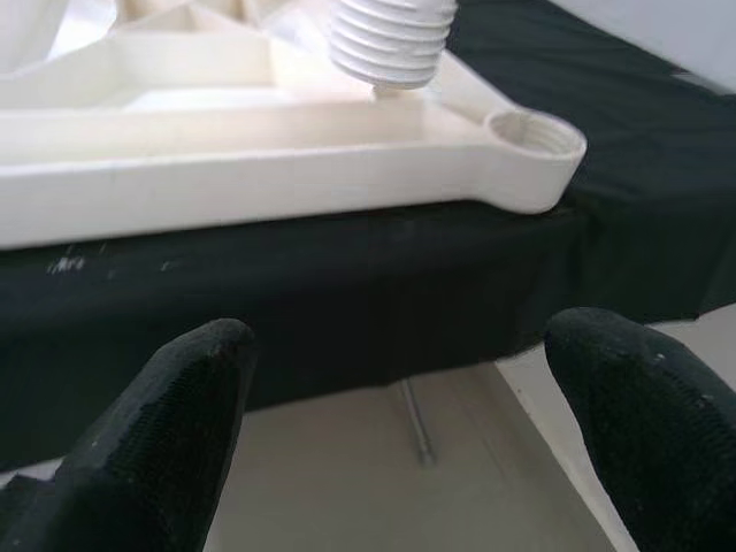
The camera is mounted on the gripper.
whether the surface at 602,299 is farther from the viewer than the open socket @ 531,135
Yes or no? Yes.
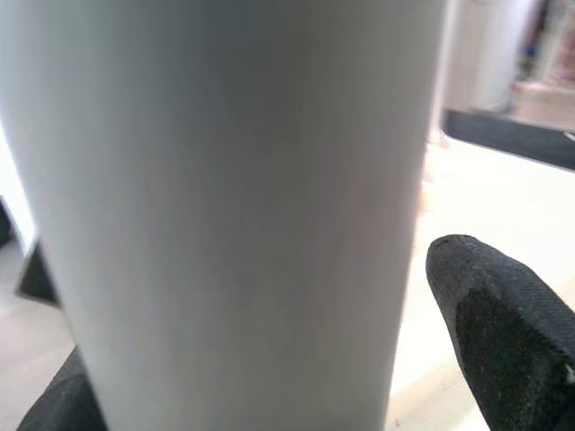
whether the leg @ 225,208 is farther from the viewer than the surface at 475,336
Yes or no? No.
